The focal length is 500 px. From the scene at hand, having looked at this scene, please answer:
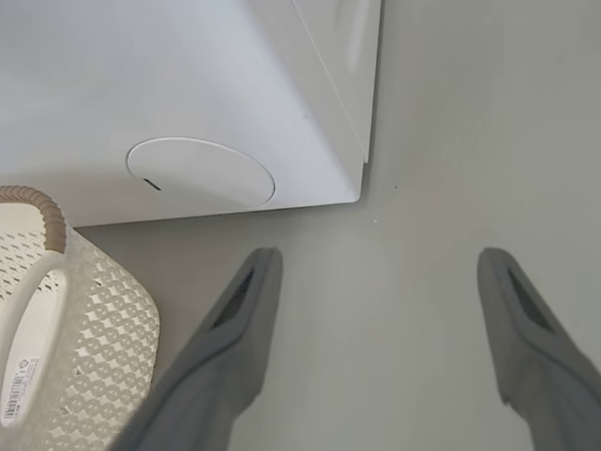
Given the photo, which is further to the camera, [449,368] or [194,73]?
[449,368]

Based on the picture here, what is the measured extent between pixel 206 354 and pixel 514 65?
40.2 centimetres

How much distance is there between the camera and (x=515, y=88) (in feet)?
1.263

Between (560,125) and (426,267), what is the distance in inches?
6.00

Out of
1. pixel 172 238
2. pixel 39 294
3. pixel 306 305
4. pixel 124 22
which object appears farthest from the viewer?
pixel 172 238

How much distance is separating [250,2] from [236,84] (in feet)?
0.172

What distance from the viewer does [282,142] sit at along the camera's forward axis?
324 millimetres

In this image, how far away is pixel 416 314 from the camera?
0.349 m

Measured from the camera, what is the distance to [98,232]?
514mm

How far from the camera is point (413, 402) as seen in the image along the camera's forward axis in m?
0.327

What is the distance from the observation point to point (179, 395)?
72mm

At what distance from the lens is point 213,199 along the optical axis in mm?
413

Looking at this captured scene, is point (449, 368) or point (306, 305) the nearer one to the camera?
point (449, 368)

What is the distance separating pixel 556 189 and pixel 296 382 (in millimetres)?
232

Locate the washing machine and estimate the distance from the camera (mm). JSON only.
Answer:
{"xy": [121, 23], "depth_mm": 246}

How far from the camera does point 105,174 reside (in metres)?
0.396

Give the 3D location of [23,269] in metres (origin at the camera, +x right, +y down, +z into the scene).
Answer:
(-0.246, 0.038, 0.479)

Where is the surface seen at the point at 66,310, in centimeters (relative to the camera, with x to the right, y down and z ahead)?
(-14.0, 5.0, 32.3)
